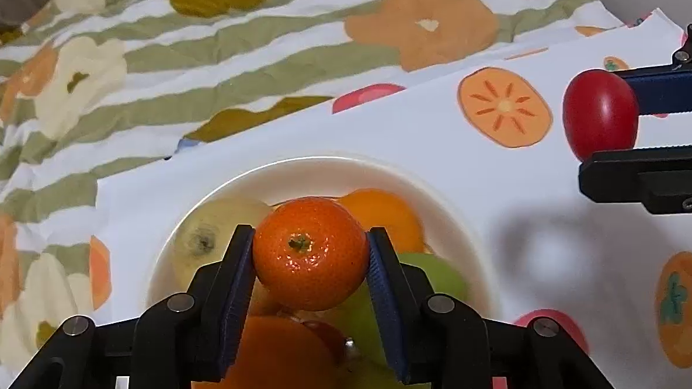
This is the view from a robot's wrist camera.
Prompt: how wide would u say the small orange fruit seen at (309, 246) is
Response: roughly 1.4 inches

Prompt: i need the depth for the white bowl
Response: roughly 8.7 inches

